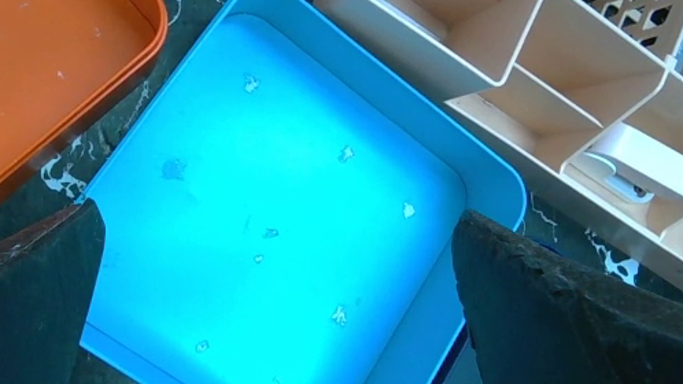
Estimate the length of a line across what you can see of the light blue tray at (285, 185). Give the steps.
Actual span ≈ 19.4 cm
Edges: (129, 132), (454, 337)
Apparent span = √((454 - 129)² + (337 - 132)²) = 384 px
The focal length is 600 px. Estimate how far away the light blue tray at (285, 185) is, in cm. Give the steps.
Depth = focal length · actual span / apparent span = 600 · 19.4 / 384 = 30.3 cm
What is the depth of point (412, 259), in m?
0.345
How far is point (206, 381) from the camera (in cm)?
30.8
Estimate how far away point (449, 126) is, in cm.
30.5
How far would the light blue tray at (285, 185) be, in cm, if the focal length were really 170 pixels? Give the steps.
Depth = focal length · actual span / apparent span = 170 · 19.4 / 384 = 8.6 cm
